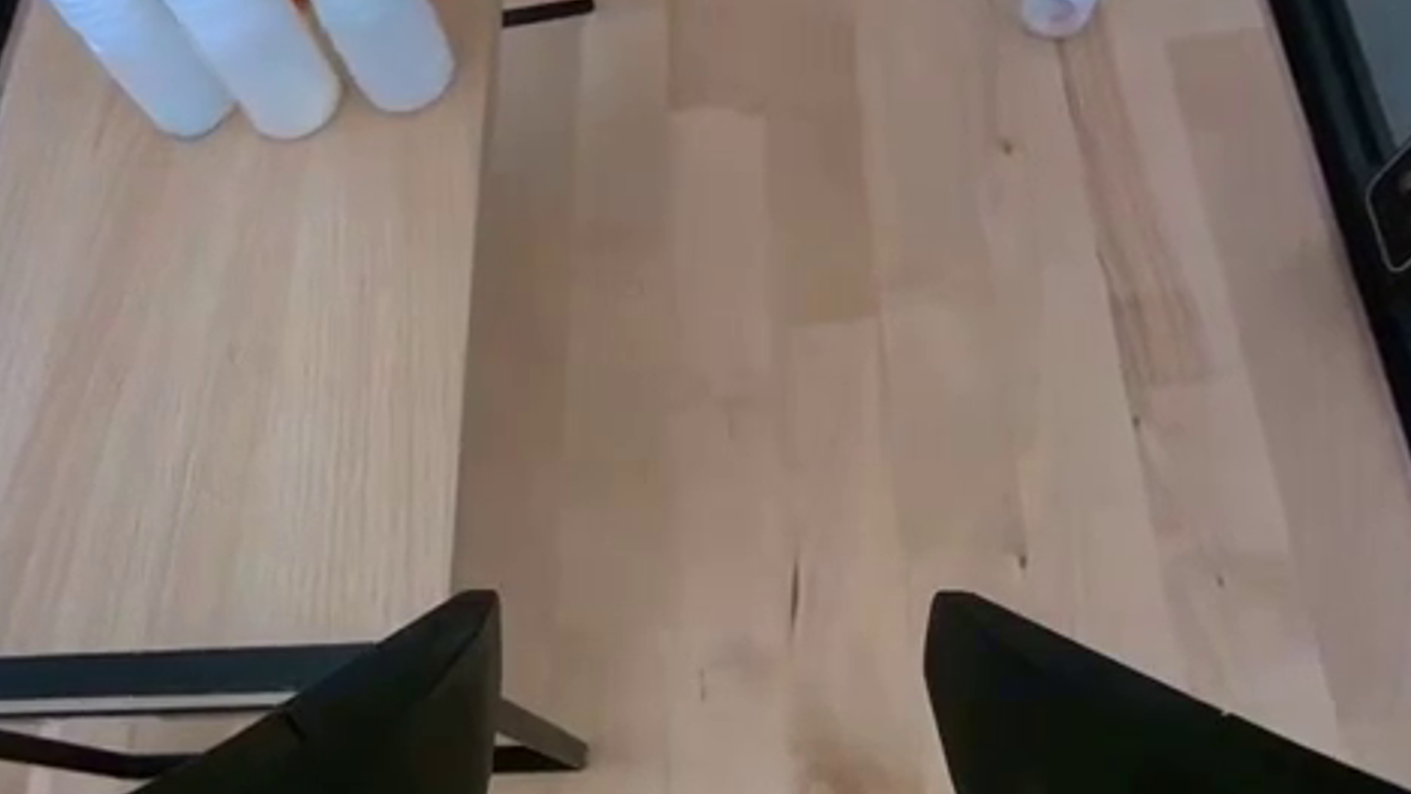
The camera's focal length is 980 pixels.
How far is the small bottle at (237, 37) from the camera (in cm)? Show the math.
Actual size ≈ 3.2 cm
Endpoints: (205, 60), (289, 3)
Apparent size = sqrt((289 - 205)^2 + (60 - 3)^2) = 102 px
Depth = focal length * actual size / apparent size = 980 * 3.2 / 102 = 30.7 cm
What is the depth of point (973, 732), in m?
0.09
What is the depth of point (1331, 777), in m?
0.07
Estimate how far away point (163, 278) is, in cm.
31.2
